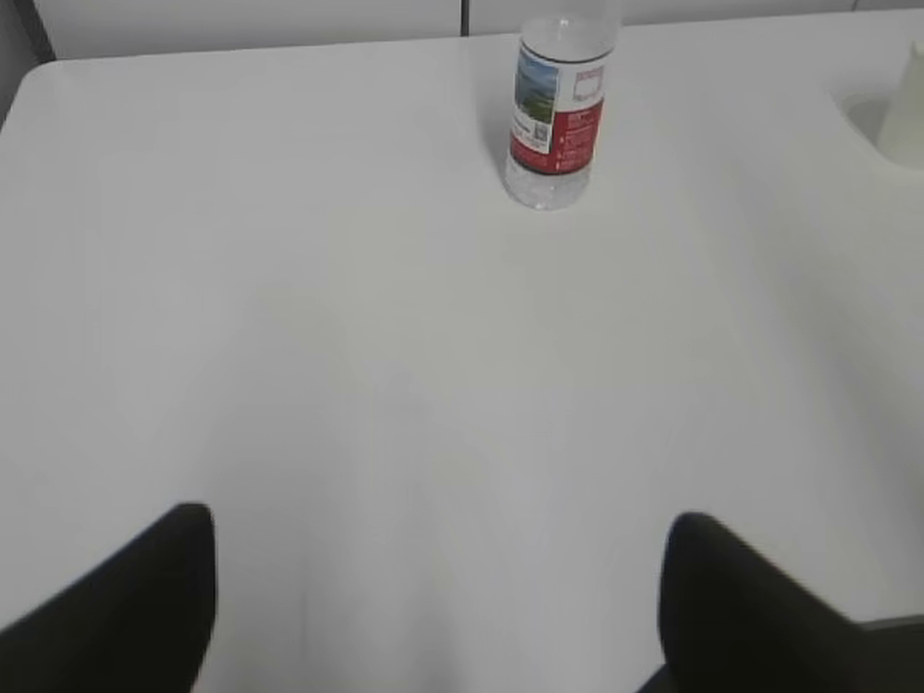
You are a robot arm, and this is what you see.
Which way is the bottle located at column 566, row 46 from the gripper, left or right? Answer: Right.
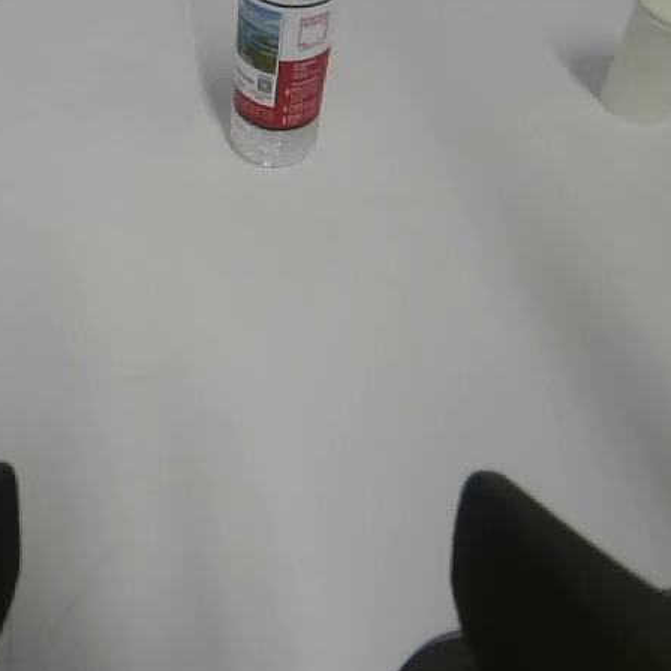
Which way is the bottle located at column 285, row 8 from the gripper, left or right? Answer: Right.
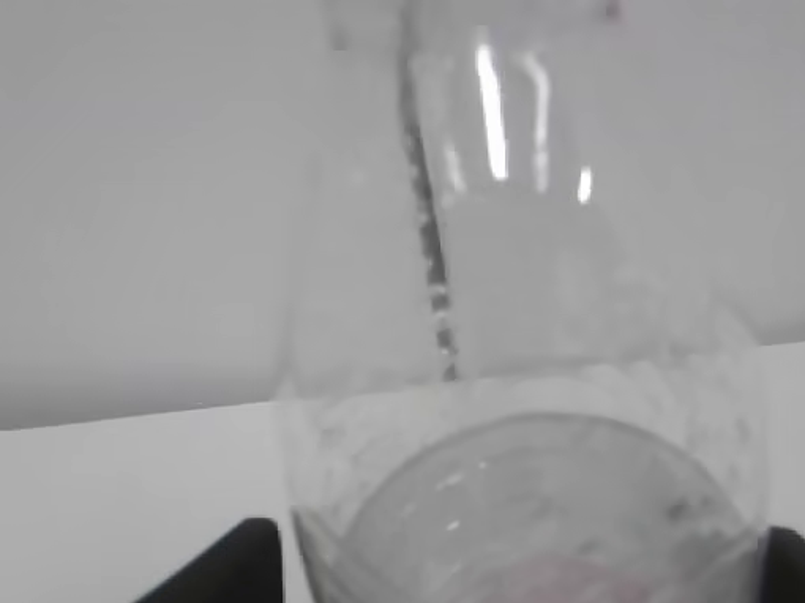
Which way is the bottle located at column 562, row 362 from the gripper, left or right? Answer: Right.
